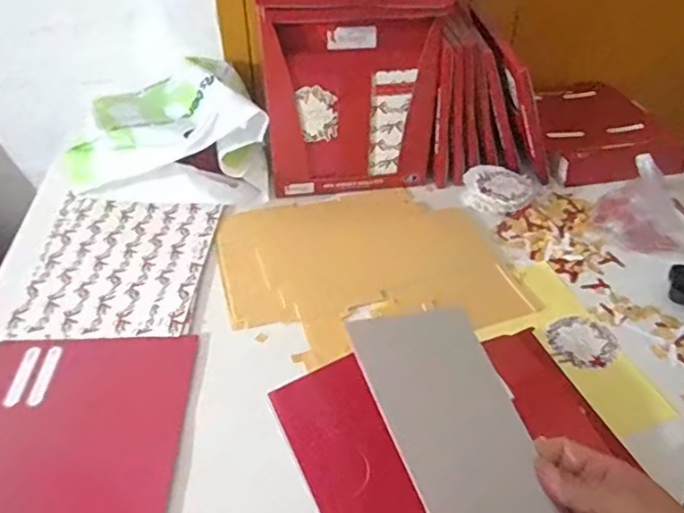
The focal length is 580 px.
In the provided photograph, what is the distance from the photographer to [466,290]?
632mm

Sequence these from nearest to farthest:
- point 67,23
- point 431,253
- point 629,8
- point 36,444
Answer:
1. point 36,444
2. point 431,253
3. point 67,23
4. point 629,8

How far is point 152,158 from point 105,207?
0.090 meters

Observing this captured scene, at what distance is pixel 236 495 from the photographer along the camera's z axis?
47.7 cm

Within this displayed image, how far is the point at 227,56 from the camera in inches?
34.86

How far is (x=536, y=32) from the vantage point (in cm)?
103.9

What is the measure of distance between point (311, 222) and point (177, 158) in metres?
0.182

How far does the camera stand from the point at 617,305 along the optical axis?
0.617 metres

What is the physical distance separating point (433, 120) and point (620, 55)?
55.8cm

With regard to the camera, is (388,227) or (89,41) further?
(89,41)

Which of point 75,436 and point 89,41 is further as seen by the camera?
point 89,41

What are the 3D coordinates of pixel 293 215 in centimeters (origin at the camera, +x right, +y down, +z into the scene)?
(-5.9, -5.0, 71.6)

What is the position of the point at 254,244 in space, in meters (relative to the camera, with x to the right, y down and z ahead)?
(-0.101, -0.014, 0.677)

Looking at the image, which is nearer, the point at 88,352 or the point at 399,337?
the point at 399,337

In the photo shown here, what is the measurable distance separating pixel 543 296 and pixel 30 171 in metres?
0.848

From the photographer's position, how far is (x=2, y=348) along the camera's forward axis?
574 millimetres

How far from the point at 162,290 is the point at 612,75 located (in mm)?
932

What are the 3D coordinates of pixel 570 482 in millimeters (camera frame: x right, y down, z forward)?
(140, 139, 348)

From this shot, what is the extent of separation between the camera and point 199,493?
473 millimetres

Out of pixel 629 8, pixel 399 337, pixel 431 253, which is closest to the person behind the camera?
pixel 399 337

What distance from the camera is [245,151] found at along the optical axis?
71.5cm

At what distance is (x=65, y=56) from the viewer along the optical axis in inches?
35.40

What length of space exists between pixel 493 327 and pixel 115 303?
392mm
